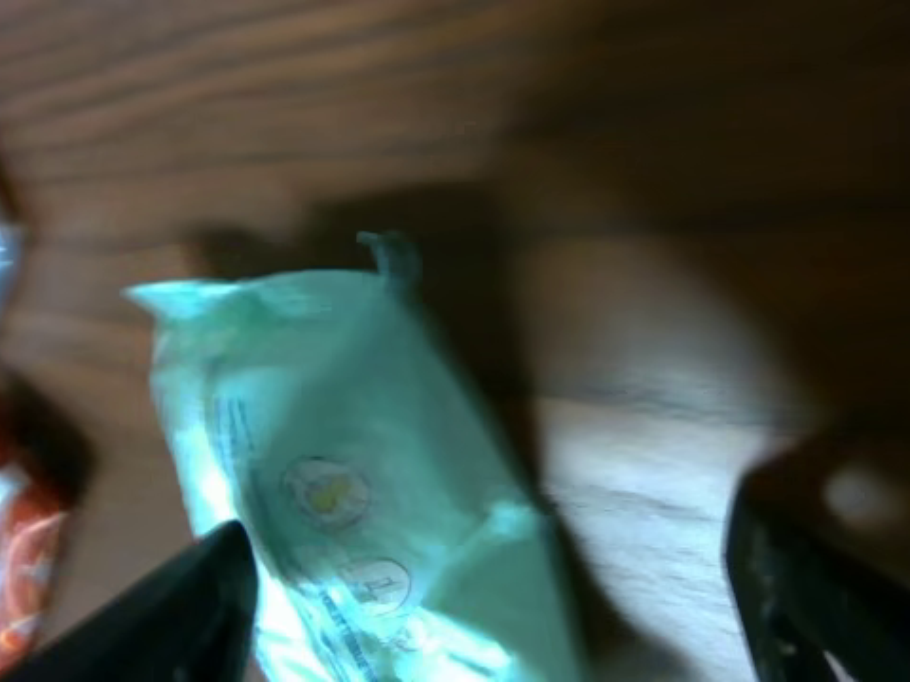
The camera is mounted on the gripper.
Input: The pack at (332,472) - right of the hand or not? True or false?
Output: false
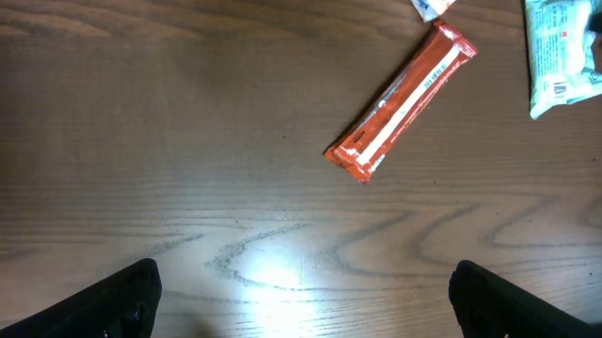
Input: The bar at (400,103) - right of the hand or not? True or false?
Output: true
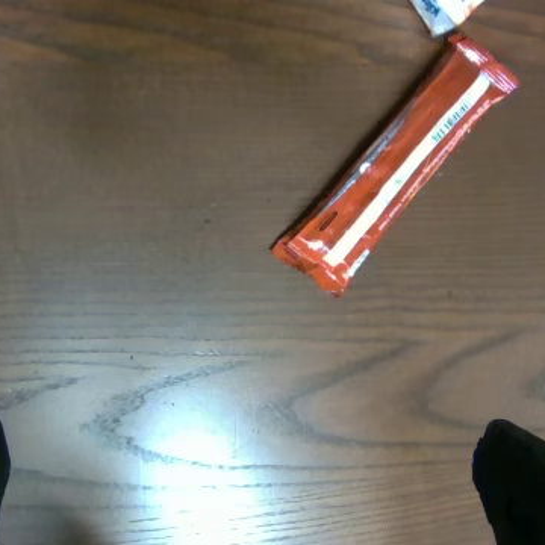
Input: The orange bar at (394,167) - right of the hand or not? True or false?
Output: true
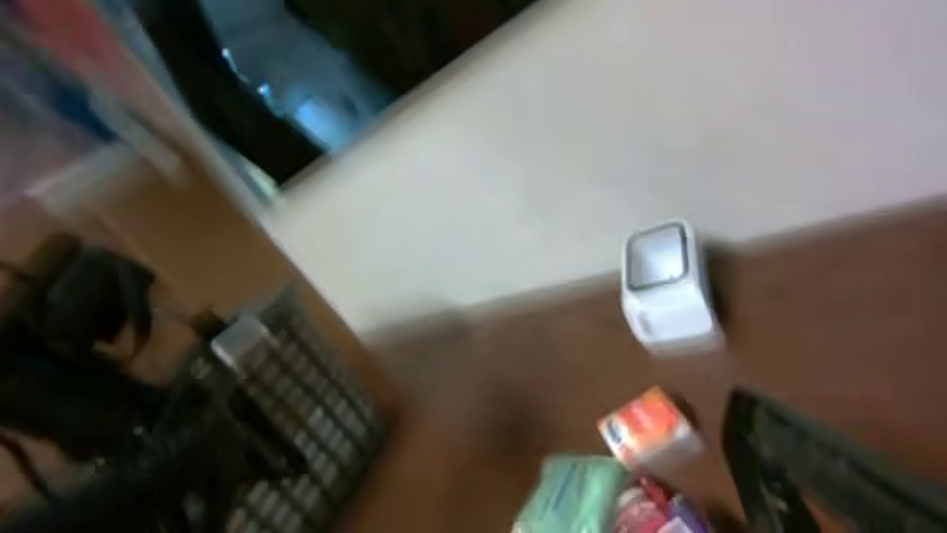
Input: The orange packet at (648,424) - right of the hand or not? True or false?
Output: true
